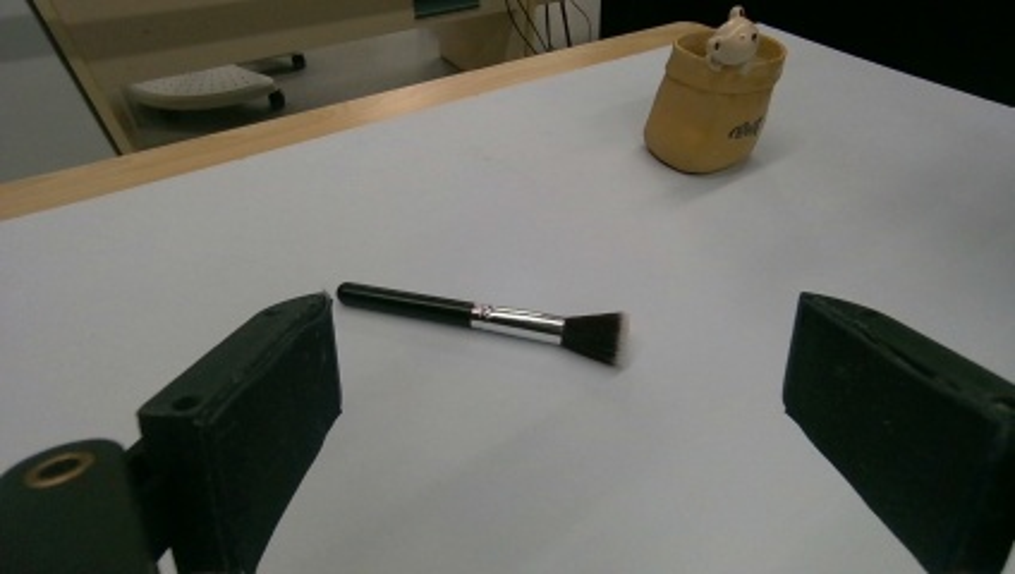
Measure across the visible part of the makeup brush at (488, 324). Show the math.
Real size ≈ 12.1 cm
Opposite edges: (384, 312), (624, 340)
Size in the image = √((624 − 384)² + (340 − 312)²) = 242 px
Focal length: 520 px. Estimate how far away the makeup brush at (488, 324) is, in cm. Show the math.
Distance = focal length × real size / size in the image = 520 × 12.1 / 242 = 26.0 cm
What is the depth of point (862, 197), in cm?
35.5
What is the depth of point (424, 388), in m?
0.238
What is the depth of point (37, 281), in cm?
28.4
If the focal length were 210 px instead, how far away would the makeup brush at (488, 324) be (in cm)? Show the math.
Distance = focal length × real size / size in the image = 210 × 12.1 / 242 = 10.5 cm
